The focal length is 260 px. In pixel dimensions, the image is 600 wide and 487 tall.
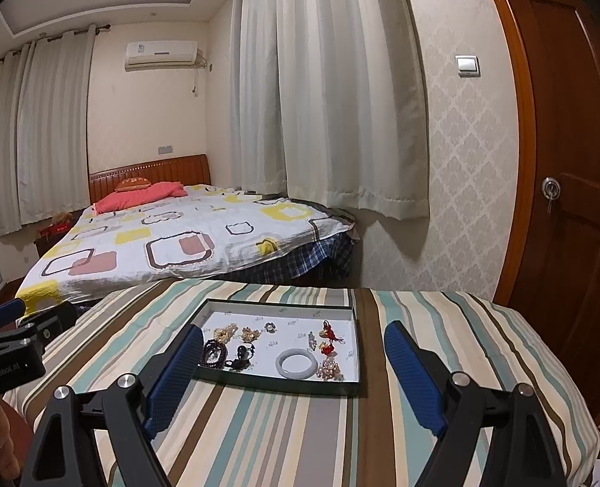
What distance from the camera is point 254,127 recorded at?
154.6cm

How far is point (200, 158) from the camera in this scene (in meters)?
2.71

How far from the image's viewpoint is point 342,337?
0.47 m

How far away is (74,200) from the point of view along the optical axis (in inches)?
71.37

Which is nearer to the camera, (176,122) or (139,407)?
(139,407)

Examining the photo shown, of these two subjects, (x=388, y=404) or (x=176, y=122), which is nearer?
(x=388, y=404)

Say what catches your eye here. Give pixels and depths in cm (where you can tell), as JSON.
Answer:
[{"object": "shallow dark-rimmed tray", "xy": [281, 383], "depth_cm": 34.0}, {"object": "red tasselled charm", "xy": [328, 337], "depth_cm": 47.7}, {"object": "pale bangle", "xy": [295, 364]}, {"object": "brown wooden door", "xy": [583, 180]}, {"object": "desk", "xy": [300, 442], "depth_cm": 26.3}, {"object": "bed", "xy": [182, 240], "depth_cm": 94.2}]

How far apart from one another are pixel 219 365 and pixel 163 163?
2.69 meters

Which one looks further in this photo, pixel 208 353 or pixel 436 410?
pixel 208 353

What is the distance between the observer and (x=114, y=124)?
200.4cm

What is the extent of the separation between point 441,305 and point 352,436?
415mm

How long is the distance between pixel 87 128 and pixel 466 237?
319.5 cm

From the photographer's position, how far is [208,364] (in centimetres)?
38.7

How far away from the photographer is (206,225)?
109.9 cm

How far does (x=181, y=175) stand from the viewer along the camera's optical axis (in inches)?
102.22

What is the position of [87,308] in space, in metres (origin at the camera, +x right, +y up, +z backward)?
(-0.678, -0.195, -0.602)

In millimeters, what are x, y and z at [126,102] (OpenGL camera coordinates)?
(-1832, 1558, -2013)

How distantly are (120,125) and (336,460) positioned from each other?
121.19 inches
